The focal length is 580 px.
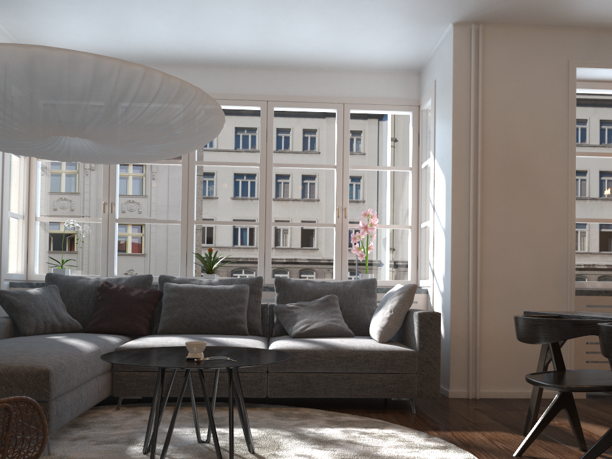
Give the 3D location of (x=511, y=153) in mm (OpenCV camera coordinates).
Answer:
(1537, -563, 4417)

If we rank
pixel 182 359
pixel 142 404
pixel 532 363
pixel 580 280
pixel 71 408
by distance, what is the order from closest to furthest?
1. pixel 182 359
2. pixel 71 408
3. pixel 142 404
4. pixel 532 363
5. pixel 580 280

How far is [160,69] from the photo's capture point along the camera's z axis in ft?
17.4

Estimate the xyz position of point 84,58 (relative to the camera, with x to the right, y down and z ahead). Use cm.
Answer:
(-82, -63, 221)

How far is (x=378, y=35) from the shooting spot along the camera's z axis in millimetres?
4701

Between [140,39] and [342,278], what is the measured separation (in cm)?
261

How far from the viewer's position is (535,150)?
4.43 meters

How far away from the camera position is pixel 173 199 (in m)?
60.8

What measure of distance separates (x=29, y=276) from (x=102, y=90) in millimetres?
3300

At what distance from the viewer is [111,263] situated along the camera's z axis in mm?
5078

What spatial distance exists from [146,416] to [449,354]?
2.20m

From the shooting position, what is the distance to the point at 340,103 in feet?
17.6

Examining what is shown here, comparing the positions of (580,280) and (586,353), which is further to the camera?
(580,280)

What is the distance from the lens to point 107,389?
3.45 meters

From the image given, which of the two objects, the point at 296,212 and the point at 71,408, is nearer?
the point at 71,408

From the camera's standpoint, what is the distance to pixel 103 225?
5.11 m

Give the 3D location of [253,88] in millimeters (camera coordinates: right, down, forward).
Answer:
(-471, -1256, 5330)

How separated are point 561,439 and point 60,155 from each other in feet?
9.93

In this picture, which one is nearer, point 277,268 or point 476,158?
point 476,158

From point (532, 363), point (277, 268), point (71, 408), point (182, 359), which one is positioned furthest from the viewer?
point (277, 268)

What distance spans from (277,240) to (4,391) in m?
57.4

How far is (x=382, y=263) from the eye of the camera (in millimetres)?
57309

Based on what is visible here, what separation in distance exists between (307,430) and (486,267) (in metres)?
1.99
